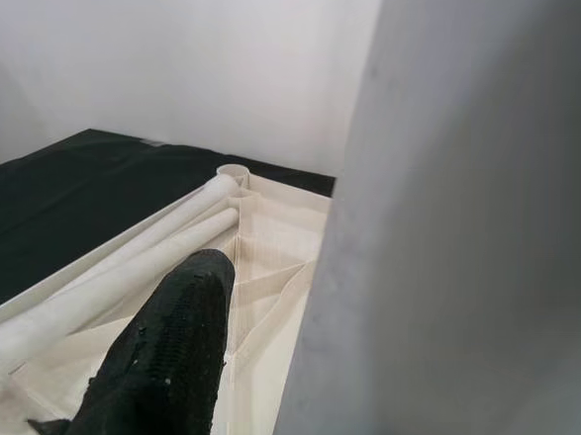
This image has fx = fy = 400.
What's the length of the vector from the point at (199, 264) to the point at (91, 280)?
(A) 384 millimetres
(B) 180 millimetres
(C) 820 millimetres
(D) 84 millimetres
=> A
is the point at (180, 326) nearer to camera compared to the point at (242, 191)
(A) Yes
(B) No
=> A
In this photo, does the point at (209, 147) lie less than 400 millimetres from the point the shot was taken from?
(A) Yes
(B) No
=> B
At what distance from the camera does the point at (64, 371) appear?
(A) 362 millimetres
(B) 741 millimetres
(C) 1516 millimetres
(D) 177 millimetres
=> A
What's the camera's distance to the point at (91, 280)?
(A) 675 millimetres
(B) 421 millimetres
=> B
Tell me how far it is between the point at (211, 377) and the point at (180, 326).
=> 11 millimetres
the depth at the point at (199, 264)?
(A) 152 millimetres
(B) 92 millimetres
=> B
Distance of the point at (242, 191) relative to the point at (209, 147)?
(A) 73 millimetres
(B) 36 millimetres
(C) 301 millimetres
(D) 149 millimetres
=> C
